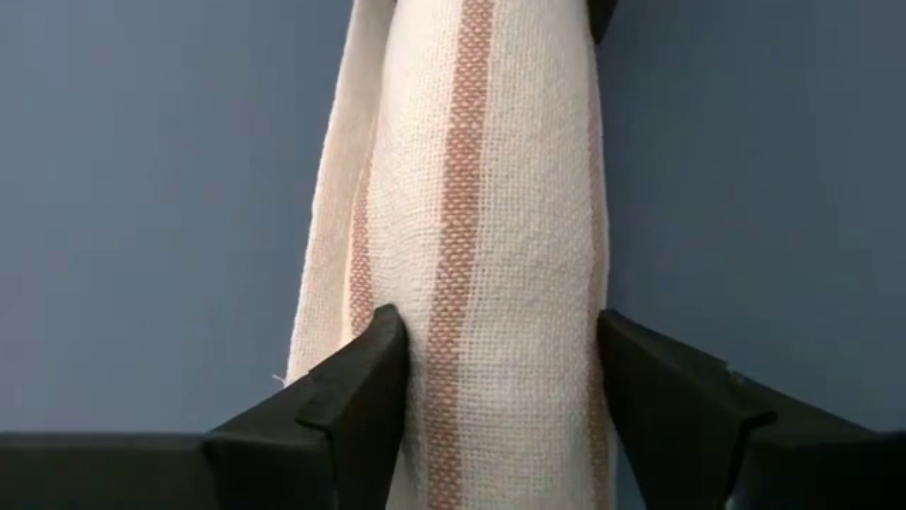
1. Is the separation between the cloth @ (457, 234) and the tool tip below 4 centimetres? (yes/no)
yes
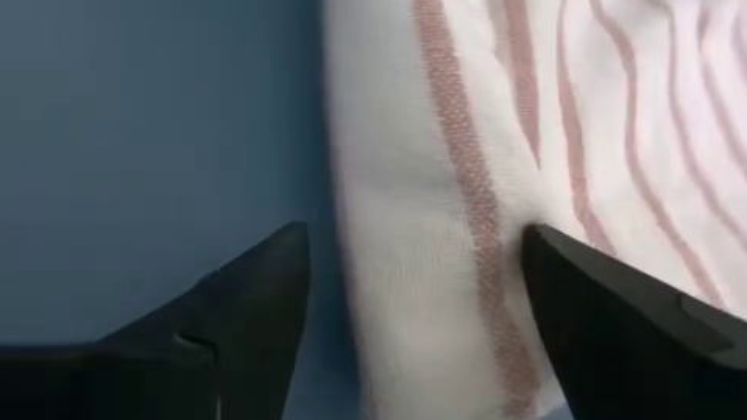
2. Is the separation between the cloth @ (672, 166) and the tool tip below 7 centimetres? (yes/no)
no
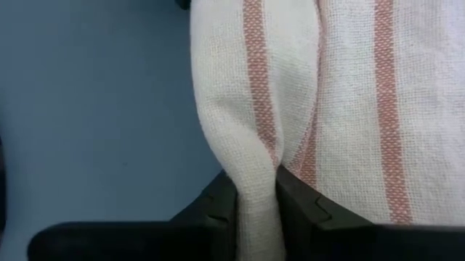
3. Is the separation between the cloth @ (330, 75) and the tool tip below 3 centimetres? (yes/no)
no
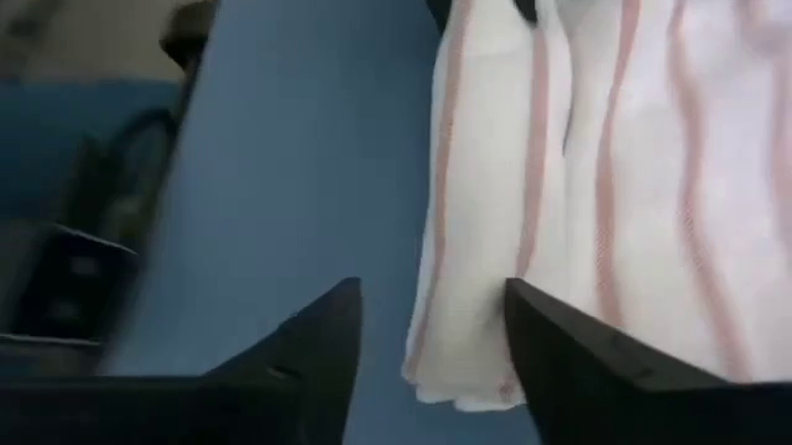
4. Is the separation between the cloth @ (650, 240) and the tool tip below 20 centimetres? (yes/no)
yes
